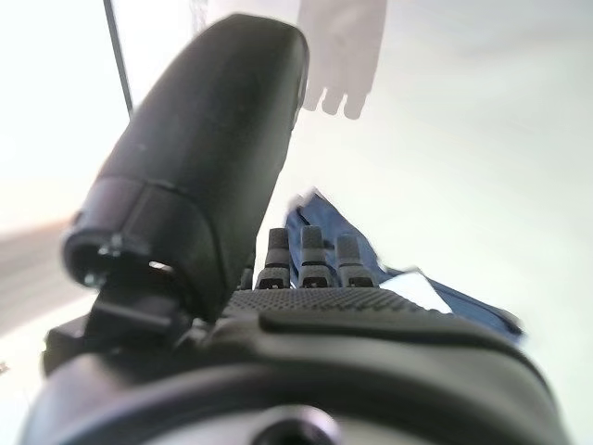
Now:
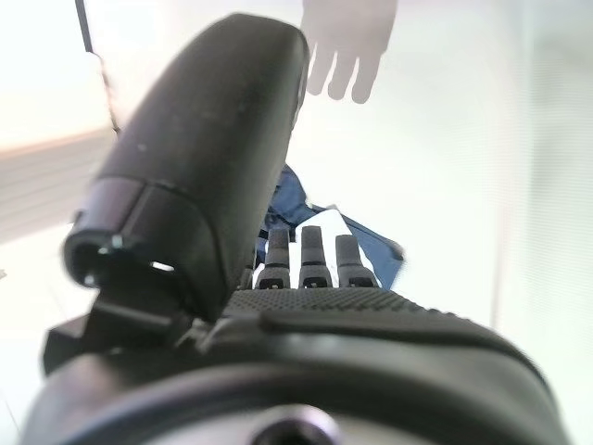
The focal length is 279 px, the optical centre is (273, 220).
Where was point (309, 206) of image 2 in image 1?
[383, 268]
